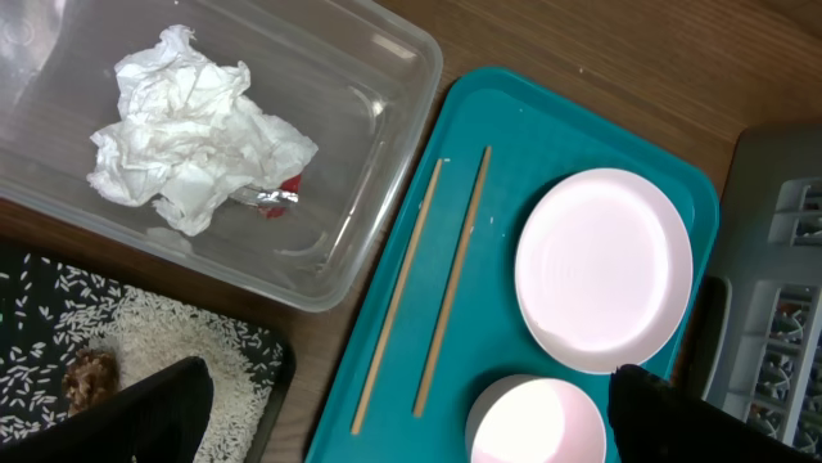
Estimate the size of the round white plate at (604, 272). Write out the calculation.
Actual size ≈ 18.6 cm
Edge pixels: (603, 169), (603, 372)
Size in pixels = 372 - 169 = 203 px
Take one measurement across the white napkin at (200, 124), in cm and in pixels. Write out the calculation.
Actual size ≈ 11.5 cm
Edge pixels: (115, 201), (250, 81)
Size in pixels = sqrt((250 - 115)^2 + (201 - 81)^2) = 181 px
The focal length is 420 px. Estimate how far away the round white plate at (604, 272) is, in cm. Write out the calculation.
Distance = focal length * actual size / size in pixels = 420 * 18.6 / 203 = 38.5 cm
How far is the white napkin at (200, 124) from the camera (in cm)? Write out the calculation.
Distance = focal length * actual size / size in pixels = 420 * 11.5 / 181 = 26.7 cm
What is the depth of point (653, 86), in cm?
41.5
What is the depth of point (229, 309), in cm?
32.7
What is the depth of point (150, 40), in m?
0.313
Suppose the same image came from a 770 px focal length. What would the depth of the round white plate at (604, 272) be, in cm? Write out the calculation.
Distance = focal length * actual size / size in pixels = 770 * 18.6 / 203 = 70.6 cm
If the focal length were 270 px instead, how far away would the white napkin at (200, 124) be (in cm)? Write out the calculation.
Distance = focal length * actual size / size in pixels = 270 * 11.5 / 181 = 17.2 cm
